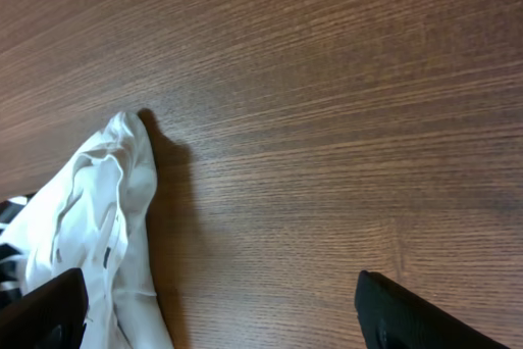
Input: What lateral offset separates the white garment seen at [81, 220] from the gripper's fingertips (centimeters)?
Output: The lateral shift required before the jaws line up with the white garment seen at [81, 220] is 10.5 centimeters left.
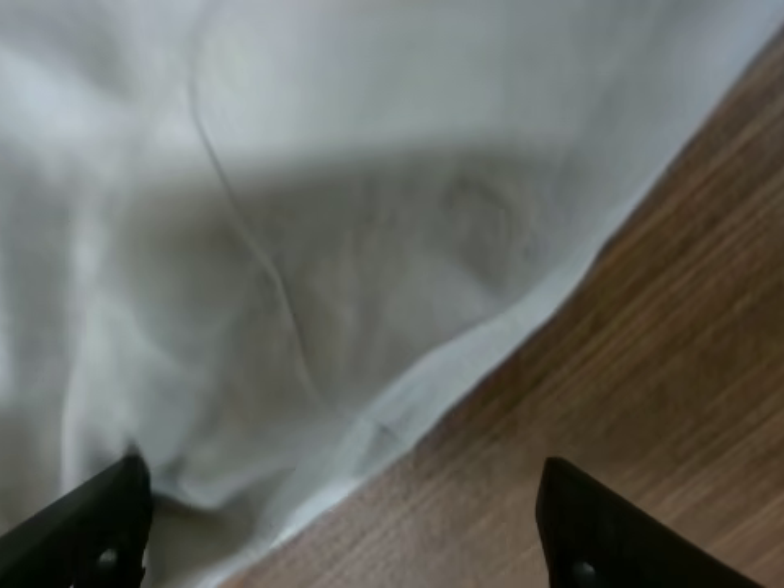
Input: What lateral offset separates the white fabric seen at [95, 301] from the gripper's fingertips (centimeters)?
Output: The lateral shift required before the jaws line up with the white fabric seen at [95, 301] is 4.1 centimeters left.
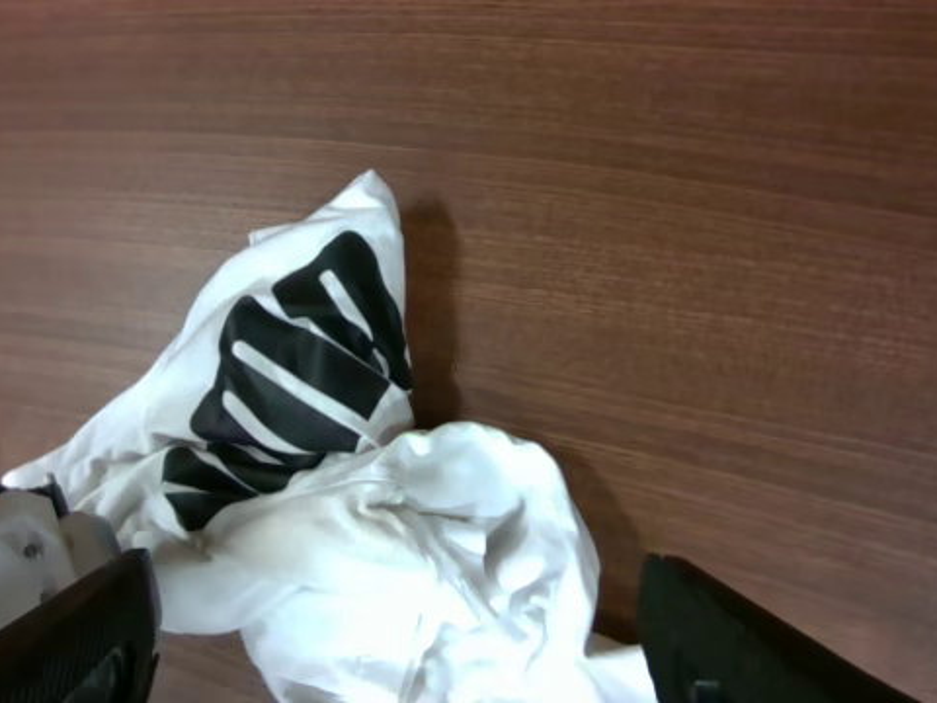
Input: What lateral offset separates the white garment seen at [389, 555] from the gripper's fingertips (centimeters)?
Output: The lateral shift required before the jaws line up with the white garment seen at [389, 555] is 1.0 centimeters left.
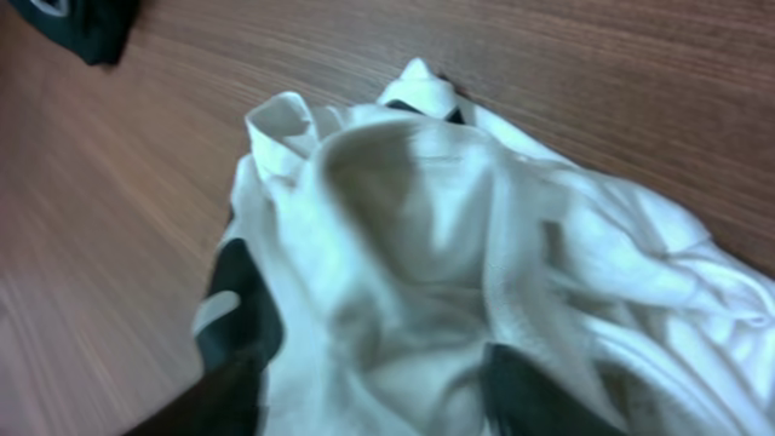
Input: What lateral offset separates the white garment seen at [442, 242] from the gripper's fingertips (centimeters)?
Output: The lateral shift required before the jaws line up with the white garment seen at [442, 242] is 1.9 centimeters right.
